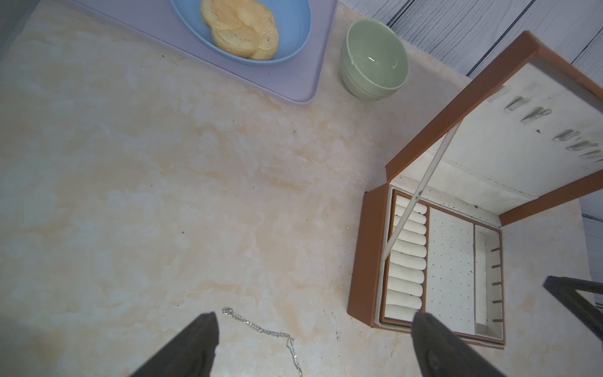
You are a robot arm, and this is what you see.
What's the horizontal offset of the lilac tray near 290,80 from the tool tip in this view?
1.1 inches to the left.
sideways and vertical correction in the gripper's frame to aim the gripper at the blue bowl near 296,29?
In the gripper frame, pointing the fingers straight at the blue bowl near 296,29 calls for a shift of 0.7 inches to the left and 6.3 inches up.
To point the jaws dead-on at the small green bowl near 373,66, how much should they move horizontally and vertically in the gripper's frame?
Roughly 4.5 inches to the right and 4.5 inches up.
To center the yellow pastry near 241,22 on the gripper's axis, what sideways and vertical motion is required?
The in-plane displacement from the gripper axis to the yellow pastry near 241,22 amounts to 3.4 inches to the left and 6.2 inches up.
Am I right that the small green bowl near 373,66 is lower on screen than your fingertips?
No.
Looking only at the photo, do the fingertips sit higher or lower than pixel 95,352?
In the photo, the fingertips appear higher than pixel 95,352.
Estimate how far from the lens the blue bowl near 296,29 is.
Roughly 13.2 inches.
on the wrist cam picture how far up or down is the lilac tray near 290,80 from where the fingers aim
Go 3.7 inches up.
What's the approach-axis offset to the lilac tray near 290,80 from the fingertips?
Roughly 12.0 inches ahead of the tips.
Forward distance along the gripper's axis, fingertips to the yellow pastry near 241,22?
11.2 inches along the approach axis.
